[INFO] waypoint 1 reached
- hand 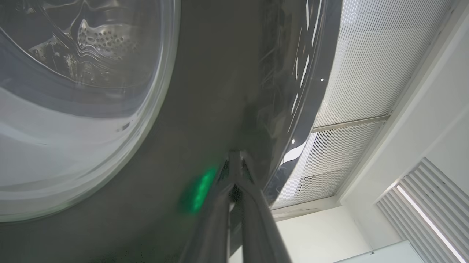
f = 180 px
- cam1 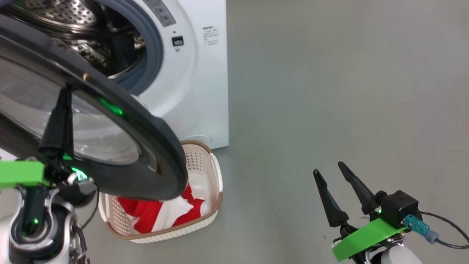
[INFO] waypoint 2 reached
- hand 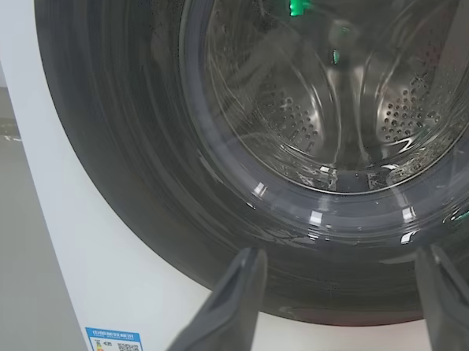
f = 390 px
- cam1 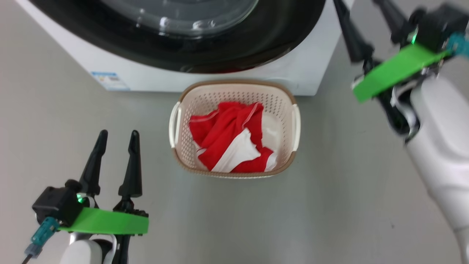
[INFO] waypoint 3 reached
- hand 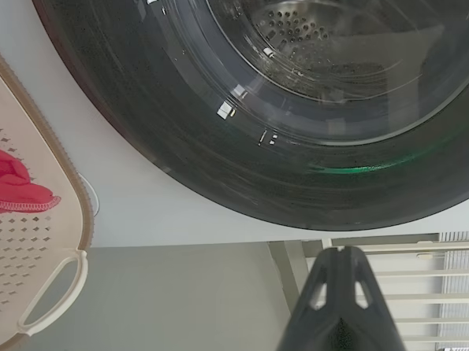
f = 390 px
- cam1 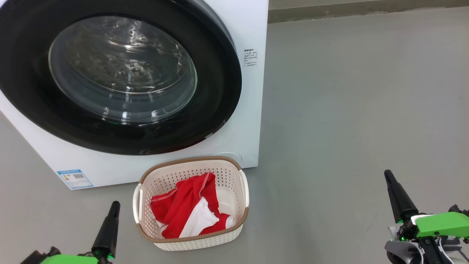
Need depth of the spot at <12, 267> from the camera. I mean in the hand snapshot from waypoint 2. It's 0.80 meters away.
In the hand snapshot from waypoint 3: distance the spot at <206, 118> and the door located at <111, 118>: 0.09 meters
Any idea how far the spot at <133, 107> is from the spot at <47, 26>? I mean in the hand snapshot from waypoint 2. Close to 0.08 meters.
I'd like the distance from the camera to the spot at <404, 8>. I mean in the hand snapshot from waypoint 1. Roughly 1.13 meters.
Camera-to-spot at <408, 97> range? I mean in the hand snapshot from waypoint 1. The depth is 1.54 meters.
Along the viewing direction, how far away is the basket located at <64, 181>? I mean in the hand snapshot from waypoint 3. I'd estimate 0.49 meters.
